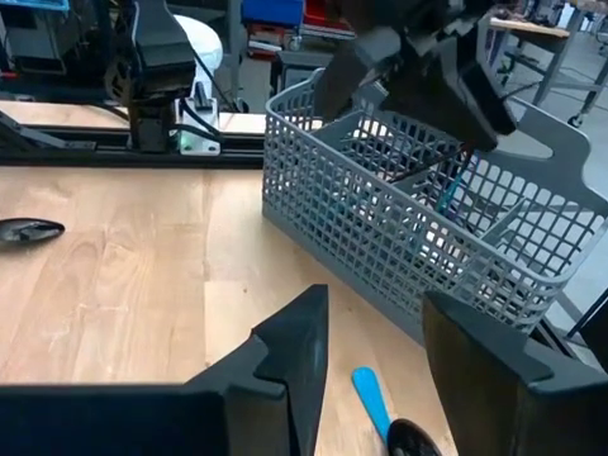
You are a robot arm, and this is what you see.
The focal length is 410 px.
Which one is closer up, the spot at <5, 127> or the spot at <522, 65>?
the spot at <5, 127>
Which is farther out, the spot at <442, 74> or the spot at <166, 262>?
the spot at <166, 262>
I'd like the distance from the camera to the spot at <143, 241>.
roughly 0.435m
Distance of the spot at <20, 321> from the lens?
roughly 0.344m
